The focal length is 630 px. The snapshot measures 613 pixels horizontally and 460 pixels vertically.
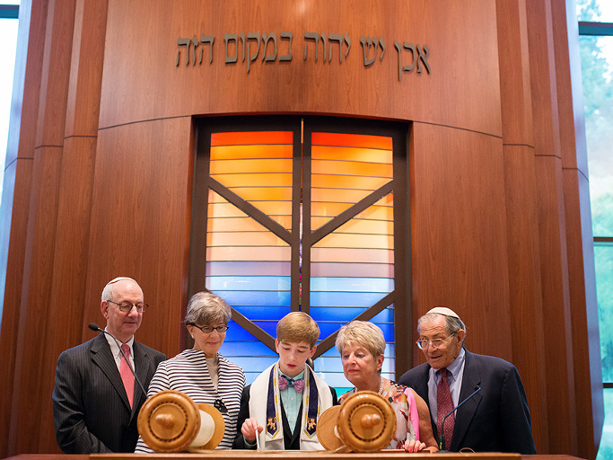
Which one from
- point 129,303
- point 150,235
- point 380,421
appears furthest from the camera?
point 150,235

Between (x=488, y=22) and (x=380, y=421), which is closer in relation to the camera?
(x=380, y=421)

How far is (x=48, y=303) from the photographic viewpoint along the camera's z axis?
440 centimetres

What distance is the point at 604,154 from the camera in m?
6.23

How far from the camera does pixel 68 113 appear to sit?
4564 mm

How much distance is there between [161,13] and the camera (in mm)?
4492

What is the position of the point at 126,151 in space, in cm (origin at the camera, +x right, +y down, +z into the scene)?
(-126, -55, 437)

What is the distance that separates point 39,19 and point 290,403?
4.03 meters

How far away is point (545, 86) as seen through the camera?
478 cm

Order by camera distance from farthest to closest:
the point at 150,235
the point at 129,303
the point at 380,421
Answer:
the point at 150,235 > the point at 129,303 > the point at 380,421

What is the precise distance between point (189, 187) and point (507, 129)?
7.66 feet

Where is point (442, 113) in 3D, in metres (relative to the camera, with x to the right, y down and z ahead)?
(0.96, -0.82, 4.45)

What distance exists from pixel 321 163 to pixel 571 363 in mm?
2263

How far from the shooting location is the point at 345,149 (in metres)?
4.45

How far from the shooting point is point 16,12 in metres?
6.49

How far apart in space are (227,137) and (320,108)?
2.29ft

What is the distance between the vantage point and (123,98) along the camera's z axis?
4.45 meters

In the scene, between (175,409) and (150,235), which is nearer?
(175,409)

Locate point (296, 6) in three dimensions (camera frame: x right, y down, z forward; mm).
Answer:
(-69, -1561, 4402)

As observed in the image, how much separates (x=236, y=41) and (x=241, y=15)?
198mm

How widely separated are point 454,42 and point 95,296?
121 inches

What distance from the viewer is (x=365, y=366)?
2460 millimetres
